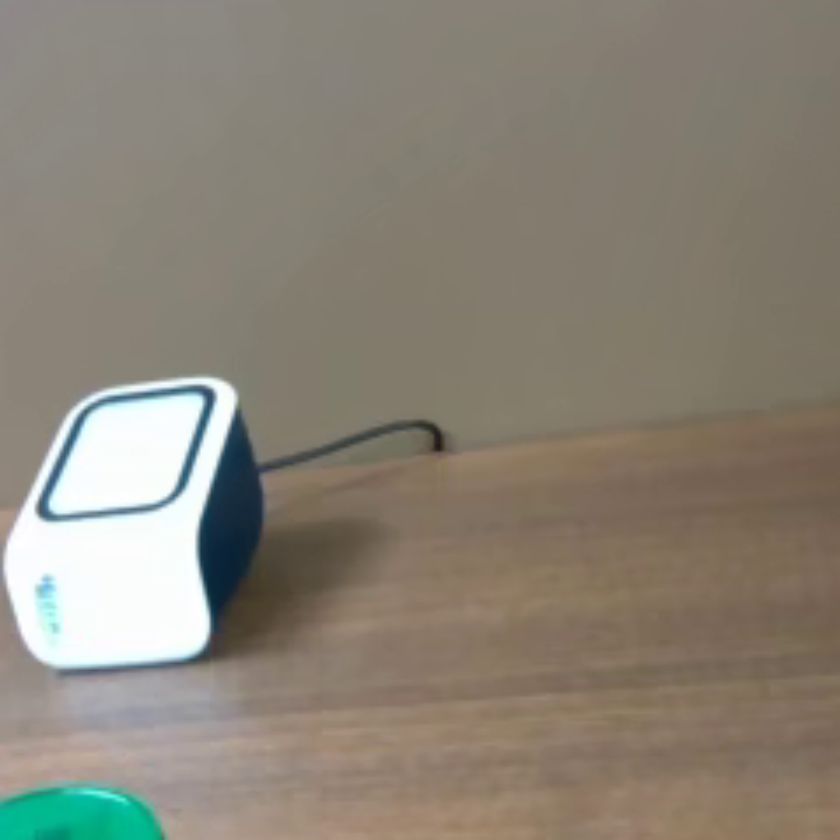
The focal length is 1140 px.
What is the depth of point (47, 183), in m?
0.596
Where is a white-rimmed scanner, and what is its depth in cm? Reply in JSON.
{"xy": [131, 547], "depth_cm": 47.4}
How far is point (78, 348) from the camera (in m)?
0.637
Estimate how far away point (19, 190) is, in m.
0.599
